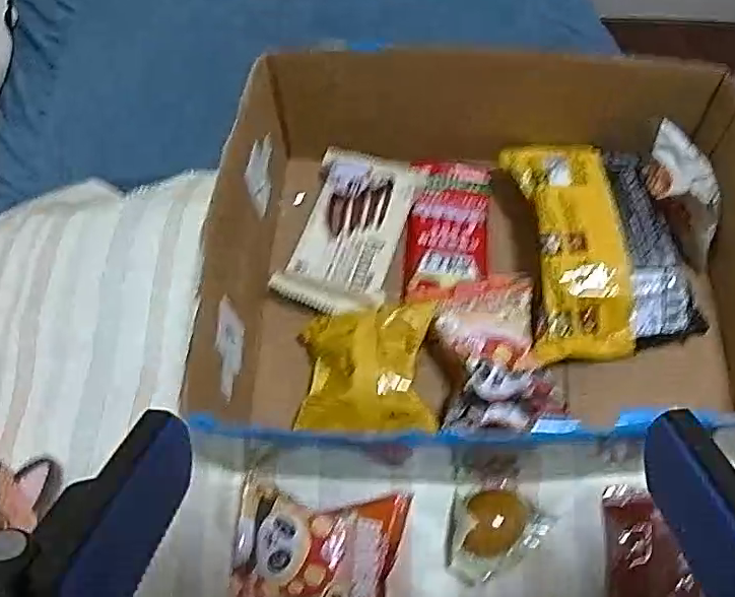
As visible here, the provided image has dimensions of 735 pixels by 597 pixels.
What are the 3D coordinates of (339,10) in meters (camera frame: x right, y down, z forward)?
(-0.061, -0.555, 1.117)

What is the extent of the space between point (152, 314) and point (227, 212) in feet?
0.334

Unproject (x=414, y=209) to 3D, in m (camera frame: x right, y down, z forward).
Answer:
(0.032, -0.060, 0.420)

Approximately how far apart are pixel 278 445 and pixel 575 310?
19.4 centimetres

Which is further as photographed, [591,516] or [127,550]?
[591,516]

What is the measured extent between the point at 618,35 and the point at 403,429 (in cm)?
188.9

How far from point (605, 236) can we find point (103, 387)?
0.334 m

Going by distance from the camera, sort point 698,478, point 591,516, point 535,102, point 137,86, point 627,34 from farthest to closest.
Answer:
point 627,34 > point 137,86 > point 535,102 > point 591,516 > point 698,478

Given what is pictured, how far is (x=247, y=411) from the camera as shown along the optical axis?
35.9 centimetres

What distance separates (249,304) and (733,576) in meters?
0.327

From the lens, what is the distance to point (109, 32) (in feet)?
3.600

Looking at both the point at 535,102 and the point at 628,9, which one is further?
the point at 628,9

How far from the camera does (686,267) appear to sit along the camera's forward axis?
398 millimetres

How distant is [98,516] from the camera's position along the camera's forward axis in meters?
0.083

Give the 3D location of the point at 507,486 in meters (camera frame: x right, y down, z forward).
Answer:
(0.079, 0.110, 0.342)

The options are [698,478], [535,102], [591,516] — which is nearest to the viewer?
[698,478]

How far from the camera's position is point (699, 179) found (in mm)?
366

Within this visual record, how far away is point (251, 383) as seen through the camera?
368 mm

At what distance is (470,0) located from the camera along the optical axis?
3.623 ft

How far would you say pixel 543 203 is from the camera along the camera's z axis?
38.6 cm

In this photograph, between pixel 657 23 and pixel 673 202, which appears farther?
pixel 657 23

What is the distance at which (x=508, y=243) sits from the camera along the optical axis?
1.380ft

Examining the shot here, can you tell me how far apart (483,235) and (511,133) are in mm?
77
